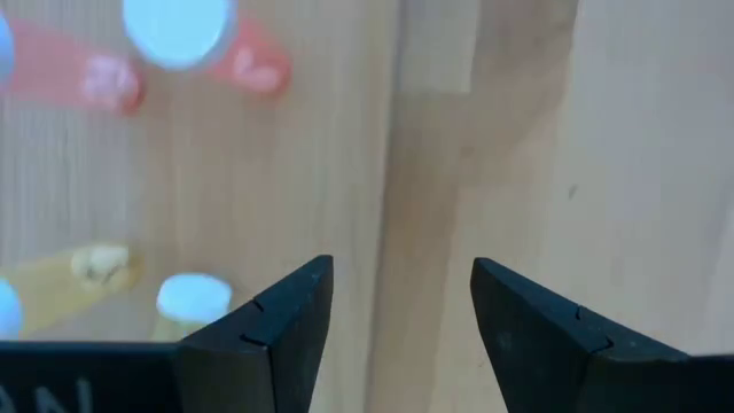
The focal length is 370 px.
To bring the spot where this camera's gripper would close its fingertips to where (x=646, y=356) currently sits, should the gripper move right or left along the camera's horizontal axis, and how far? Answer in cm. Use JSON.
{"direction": "right", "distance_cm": 3.0}

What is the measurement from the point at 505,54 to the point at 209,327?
0.731 feet

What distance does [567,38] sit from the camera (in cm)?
21.9

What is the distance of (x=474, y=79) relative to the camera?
22.5 cm

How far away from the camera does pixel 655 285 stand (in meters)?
0.225

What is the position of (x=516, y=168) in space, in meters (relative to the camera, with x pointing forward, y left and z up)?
(0.227, -0.090, 0.025)

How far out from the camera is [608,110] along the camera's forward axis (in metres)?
0.220

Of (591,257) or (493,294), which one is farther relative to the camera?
(591,257)

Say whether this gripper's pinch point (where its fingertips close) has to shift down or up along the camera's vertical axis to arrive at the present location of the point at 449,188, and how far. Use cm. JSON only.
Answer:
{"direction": "up", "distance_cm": 3.2}

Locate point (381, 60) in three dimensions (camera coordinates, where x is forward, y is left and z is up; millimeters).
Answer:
(188, -6, 76)

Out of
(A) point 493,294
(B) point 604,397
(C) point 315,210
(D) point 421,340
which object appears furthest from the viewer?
(D) point 421,340

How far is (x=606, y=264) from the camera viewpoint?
22.6 centimetres

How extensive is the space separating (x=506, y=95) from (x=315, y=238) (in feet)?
0.466

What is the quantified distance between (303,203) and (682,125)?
227 millimetres

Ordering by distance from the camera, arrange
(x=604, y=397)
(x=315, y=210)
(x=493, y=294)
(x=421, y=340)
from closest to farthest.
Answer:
(x=604, y=397) < (x=493, y=294) < (x=315, y=210) < (x=421, y=340)

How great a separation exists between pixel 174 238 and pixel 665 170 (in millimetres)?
295

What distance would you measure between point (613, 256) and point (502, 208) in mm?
73

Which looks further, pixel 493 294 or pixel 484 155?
pixel 484 155

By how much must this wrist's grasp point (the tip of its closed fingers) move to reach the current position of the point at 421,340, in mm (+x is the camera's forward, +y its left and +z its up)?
(130, -23, -65)

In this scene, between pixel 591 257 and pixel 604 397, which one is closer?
pixel 604 397

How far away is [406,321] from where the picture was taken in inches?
9.41

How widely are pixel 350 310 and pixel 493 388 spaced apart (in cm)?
11.6

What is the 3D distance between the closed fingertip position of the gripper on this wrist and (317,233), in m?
0.107

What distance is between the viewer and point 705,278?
22.2 centimetres

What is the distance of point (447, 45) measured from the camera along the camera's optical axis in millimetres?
224

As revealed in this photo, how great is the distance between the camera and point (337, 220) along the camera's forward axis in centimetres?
20.7

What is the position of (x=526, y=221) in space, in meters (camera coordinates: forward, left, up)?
(0.229, -0.097, -0.008)
